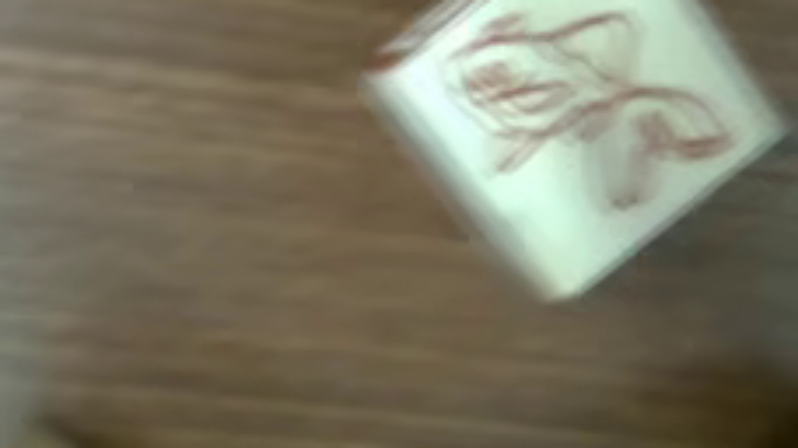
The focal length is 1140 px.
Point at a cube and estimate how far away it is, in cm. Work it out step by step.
Location: (579, 110)
Edge pixels: (450, 195), (703, 1)
Span in pixels = √((703 − 450)² + (195 − 1)²) = 319 px
True span ≈ 3.2 cm
Depth = focal length × true span ÷ span in pixels = 1140 × 3.2 ÷ 319 = 11.4 cm
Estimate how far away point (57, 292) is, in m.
0.14
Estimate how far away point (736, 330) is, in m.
0.16
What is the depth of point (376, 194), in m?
0.15
